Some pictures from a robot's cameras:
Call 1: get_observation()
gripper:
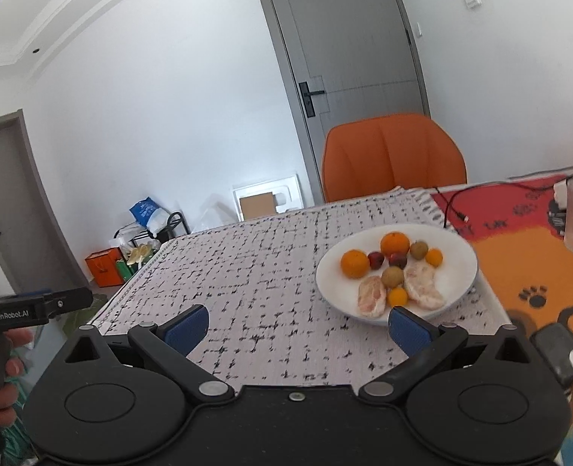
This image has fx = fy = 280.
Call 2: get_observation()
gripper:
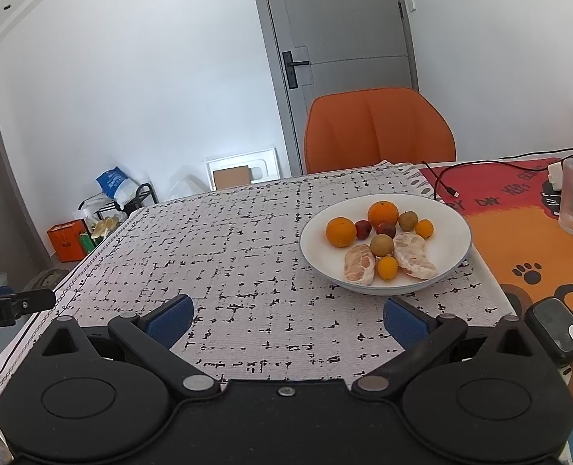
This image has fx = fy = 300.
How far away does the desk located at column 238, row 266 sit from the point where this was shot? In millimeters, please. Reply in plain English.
399 mm from the camera.
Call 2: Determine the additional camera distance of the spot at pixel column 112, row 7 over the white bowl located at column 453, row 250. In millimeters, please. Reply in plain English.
My estimate is 1054 mm.
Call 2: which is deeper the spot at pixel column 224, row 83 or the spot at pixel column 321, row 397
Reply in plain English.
The spot at pixel column 224, row 83 is further away.
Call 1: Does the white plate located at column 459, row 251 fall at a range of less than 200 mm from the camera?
no
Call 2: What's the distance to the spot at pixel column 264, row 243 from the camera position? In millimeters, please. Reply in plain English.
Depth: 437 mm.
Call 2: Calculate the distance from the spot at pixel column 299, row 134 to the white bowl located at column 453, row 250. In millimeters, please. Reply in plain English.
They're about 1605 mm apart.
